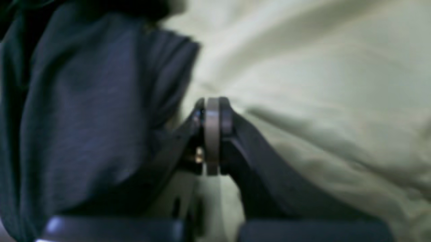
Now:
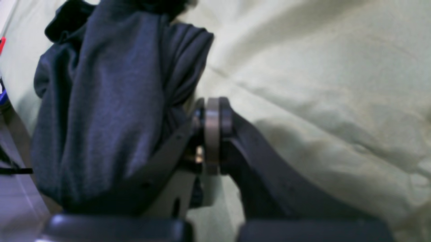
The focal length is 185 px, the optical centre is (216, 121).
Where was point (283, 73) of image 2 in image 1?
[277, 88]
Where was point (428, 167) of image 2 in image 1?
[420, 182]
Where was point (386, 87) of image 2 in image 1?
[379, 104]
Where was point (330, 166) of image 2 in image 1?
[329, 185]
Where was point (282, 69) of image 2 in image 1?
[276, 84]
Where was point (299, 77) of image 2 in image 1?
[294, 93]
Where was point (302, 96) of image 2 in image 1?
[299, 114]
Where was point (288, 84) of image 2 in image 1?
[283, 100]
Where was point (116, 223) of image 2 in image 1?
on the gripper
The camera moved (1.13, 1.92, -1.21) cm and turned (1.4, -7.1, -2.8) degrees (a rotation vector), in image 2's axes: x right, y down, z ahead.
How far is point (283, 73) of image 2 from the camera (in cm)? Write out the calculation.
Match in image 1: (277, 88)
Lens distortion: small
Corrected for the turn = (277, 88) rotated by (-1.4, 7.1, 2.8) degrees = (305, 95)
Disparity in x = 305 − 283 = 22 px
Pixels from centre = 305 − 216 = 89 px
Depth = (focal length × move right − pixels from centre × move ahead) ÷ disparity = (185 × 1.13 − 89 × (-1.21)) ÷ 22 = (209.05 − (-107.69)) ÷ 22 = 316.74 ÷ 22 = 14.4 cm
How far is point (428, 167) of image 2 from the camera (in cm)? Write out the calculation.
Match in image 1: (420, 182)
Lens distortion: too large to triangulate
Depth ≈ 10.5 cm
